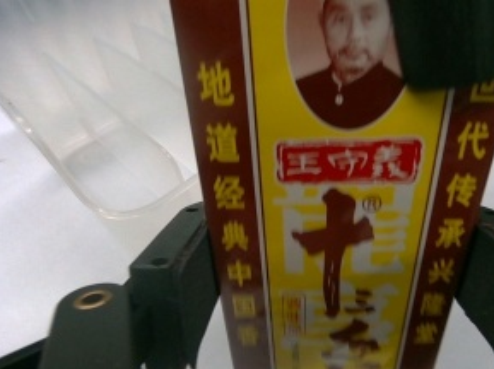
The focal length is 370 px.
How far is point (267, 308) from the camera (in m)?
0.087
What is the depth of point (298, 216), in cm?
7.5
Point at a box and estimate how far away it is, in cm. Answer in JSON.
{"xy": [344, 158], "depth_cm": 6.8}
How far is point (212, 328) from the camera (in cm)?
17.1
